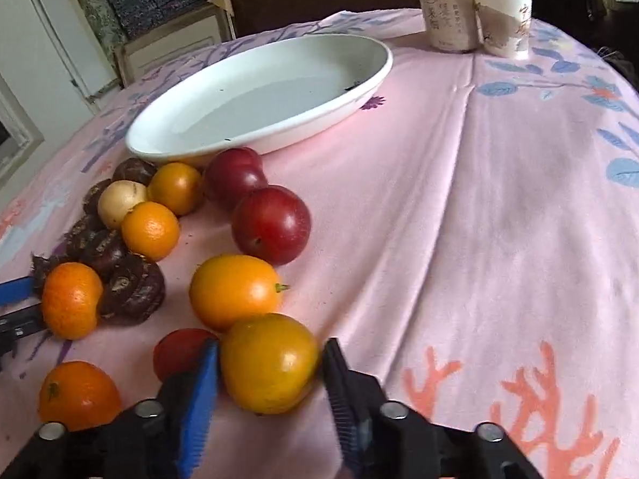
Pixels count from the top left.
> Please tell me whether the paper cup seen at [457, 19] or the yellow fruit seen at [269, 354] is farther from the camera.
paper cup
> need width of the yellow fruit seen at [269, 354]
Use inches. Number only.
1.3
> What depth would a depth sensor at the camera report for the smooth orange citrus fruit seen at [71, 294], in inches? Number only.
6.3
